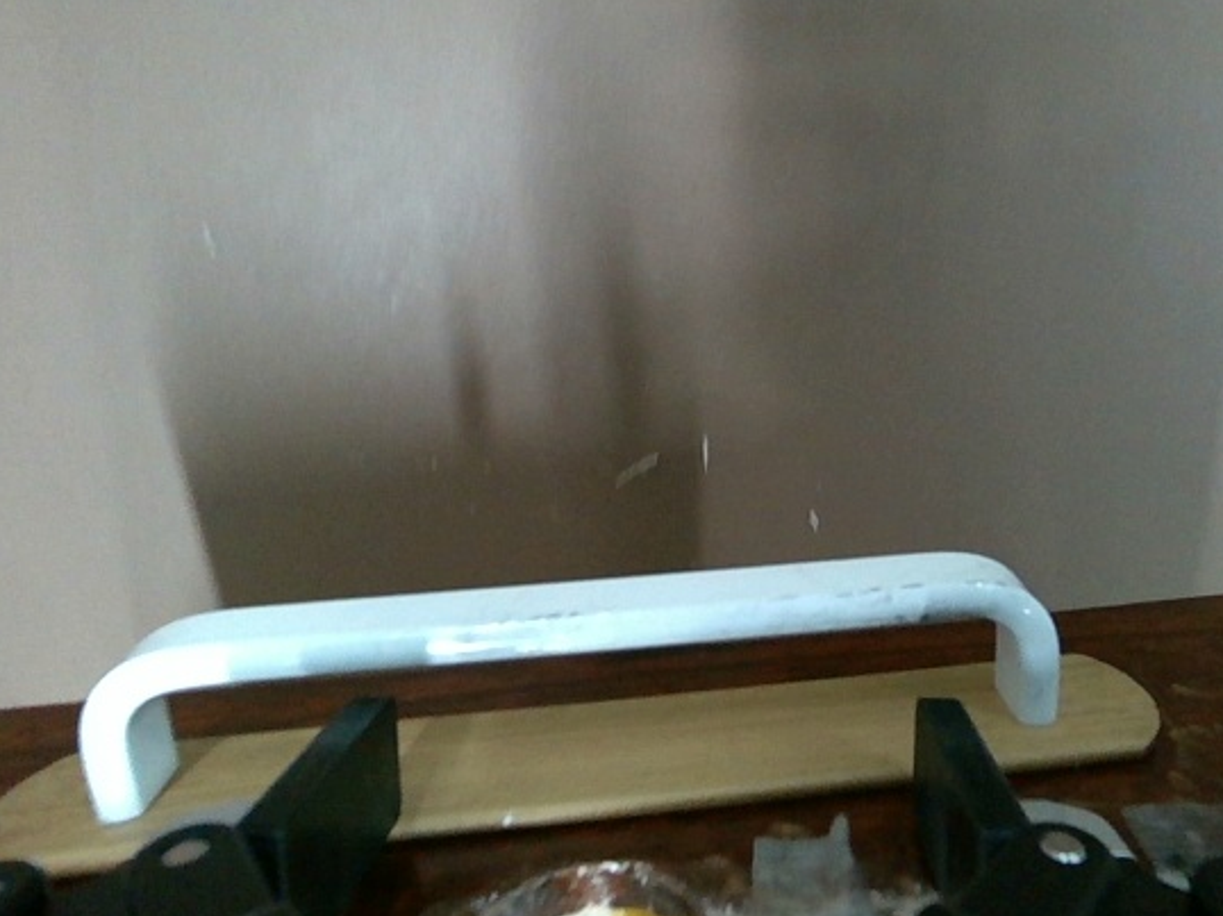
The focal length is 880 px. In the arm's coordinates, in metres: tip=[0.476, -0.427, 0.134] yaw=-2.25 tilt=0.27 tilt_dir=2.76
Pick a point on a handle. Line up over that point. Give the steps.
Handle: at (576, 619)
Where the gripper would land: (658, 722)
Gap right in the image ~ -0.014 m
Gap up in the image ~ 0.026 m
Image right, in the arm's axes = (cos(yaw), sin(yaw)) = (cos(-2.25), sin(-2.25)) = (-0.628, -0.778)
Image up, in the arm's axes = (-sin(yaw), cos(yaw)) = (0.778, -0.628)
Move = gap right * image right + gap up * image up = -0.014 * (-0.628, -0.778) + 0.026 * (0.778, -0.628) = (0.029, -0.005) m
Target = tip + move = (0.476, -0.427) + (0.029, -0.005) = (0.505, -0.432) m
Distance to move = sqrt(0.029**2 + (-0.005)**2) = 0.029 m
Lined up before moving (within 0.02 m)? 0.029 >= 0.02, so no
